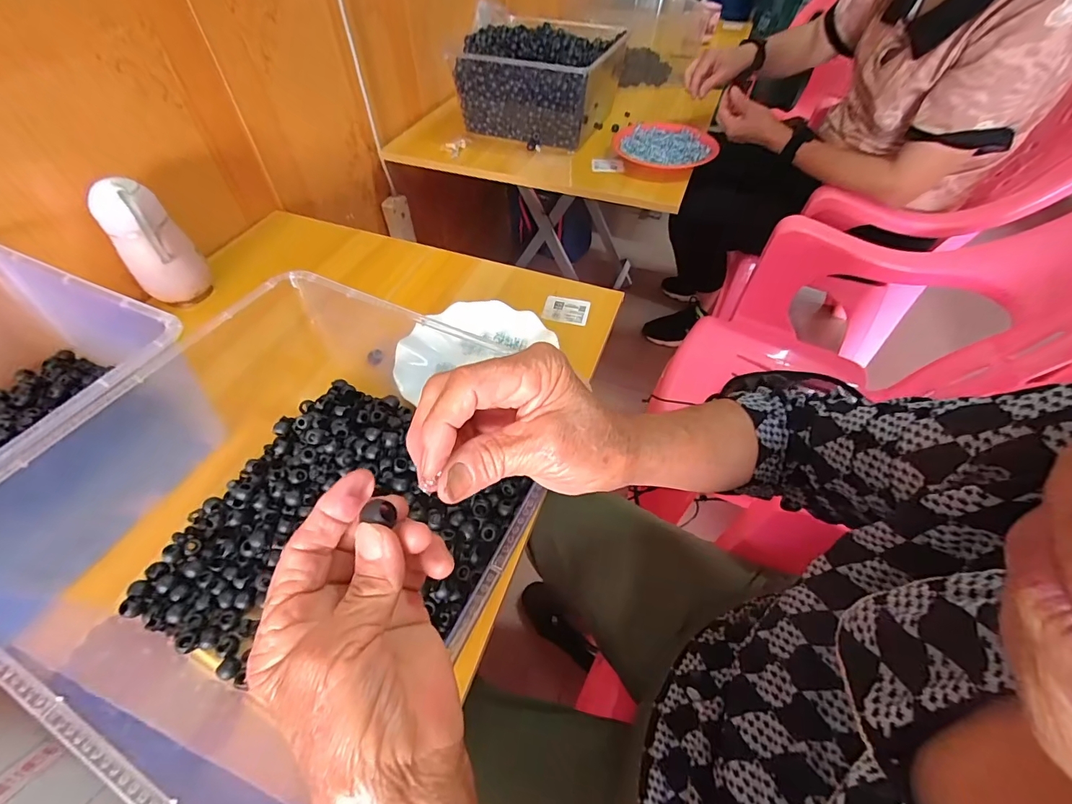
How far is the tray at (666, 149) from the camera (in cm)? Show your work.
Edge pixels: (614, 146), (719, 146)
Real size ≈ 20.7 cm
Size in the image = 719 − 614 = 105 px
Focal length ≈ 450 px
Depth = focal length × real size ÷ size in the image = 450 × 20.7 ÷ 105 = 88.7 cm
